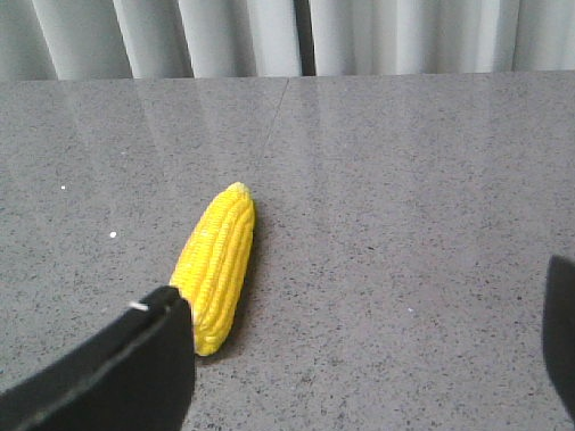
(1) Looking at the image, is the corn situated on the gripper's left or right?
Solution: Horizontally, the corn is offset from the gripper to the left.
